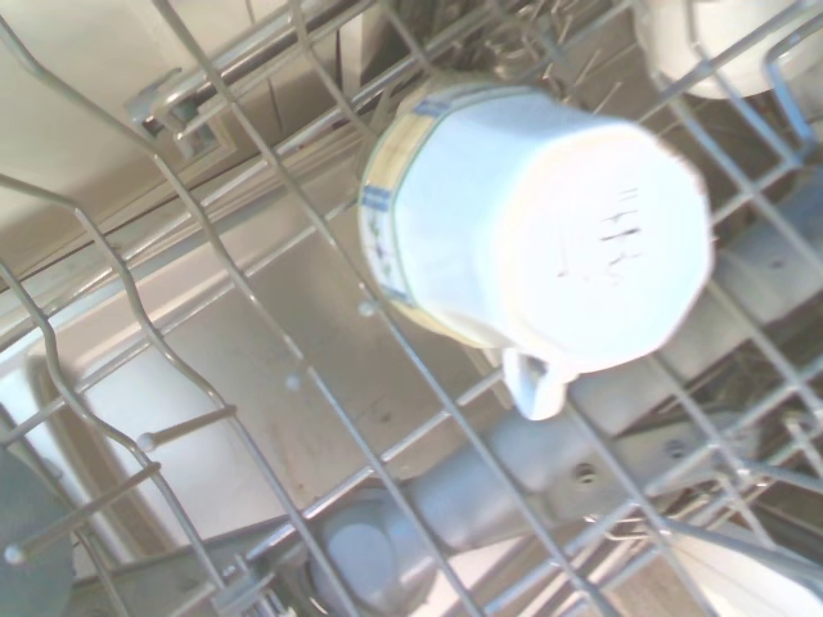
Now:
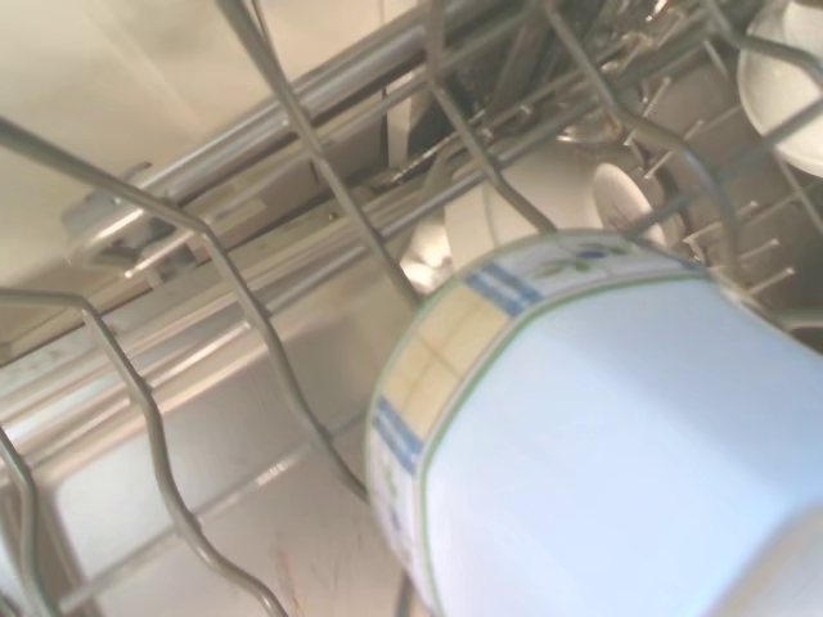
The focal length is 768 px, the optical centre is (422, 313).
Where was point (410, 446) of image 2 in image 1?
[384, 197]
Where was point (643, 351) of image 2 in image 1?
[500, 117]
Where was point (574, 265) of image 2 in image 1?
[470, 93]
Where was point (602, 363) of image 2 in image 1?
[480, 125]
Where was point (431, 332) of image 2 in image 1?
[391, 140]
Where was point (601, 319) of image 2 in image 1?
[482, 110]
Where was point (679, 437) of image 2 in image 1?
[511, 141]
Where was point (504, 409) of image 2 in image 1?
[433, 158]
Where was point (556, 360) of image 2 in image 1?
[458, 130]
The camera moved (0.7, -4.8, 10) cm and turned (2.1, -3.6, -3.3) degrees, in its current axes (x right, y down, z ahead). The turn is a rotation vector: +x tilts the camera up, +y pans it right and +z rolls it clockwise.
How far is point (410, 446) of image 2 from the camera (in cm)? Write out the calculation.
In image 1: (384, 197)
Lens distortion: small
Without the rotation = (384, 197) rotated by (-2.1, 3.6, 3.3) degrees = (438, 225)
Disparity in y = 225 - 446 = -221 px
Pixels from centre = 225 - 313 = -88 px
Depth = (focal length * move down - pixels from centre * move ahead) / disparity = (768 * (-4.8) - (-88) * 10) / (-221) = (-3686.4 - (-880)) / (-221) = -2806.4 / (-221) = 12.7 cm
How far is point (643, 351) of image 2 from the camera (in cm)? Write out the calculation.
In image 1: (500, 117)
Lens distortion: small
Without the rotation = (500, 117) rotated by (-2.1, 3.6, 3.3) degrees = (559, 151)
Disparity in y = 151 - 351 = -200 px
Pixels from centre = 151 - 313 = -162 px
Depth = (focal length * move down - pixels from centre * move ahead) / disparity = (768 * (-4.8) - (-162) * 10) / (-200) = (-3686.4 - (-1620)) / (-200) = -2066.4 / (-200) = 10.3 cm
